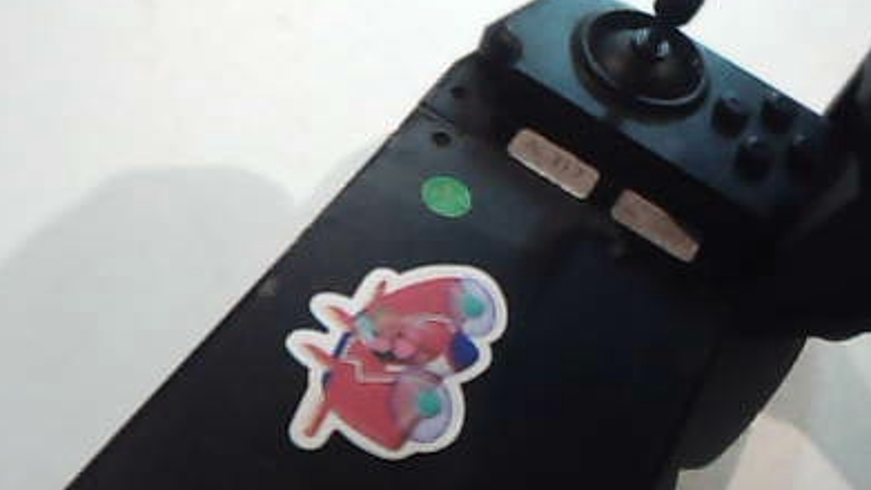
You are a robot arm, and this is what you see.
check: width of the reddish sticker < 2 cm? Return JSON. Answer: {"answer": false}
